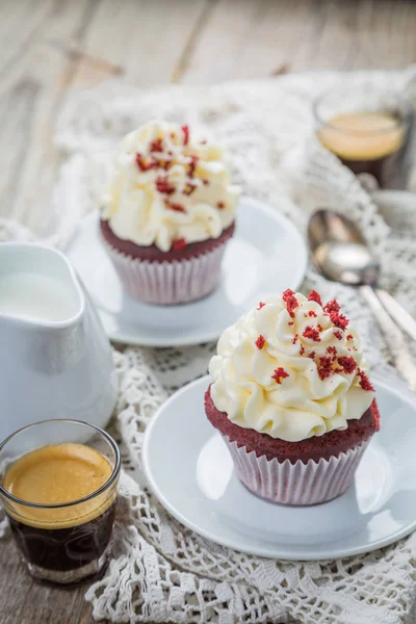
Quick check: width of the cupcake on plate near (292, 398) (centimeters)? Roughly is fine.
7 cm

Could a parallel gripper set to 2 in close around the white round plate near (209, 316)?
no

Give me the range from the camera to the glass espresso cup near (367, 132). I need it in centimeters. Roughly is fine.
80 cm

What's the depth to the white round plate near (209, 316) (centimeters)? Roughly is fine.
73 cm

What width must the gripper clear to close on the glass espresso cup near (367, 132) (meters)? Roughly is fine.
0.05 m

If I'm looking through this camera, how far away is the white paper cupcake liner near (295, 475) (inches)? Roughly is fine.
24 in

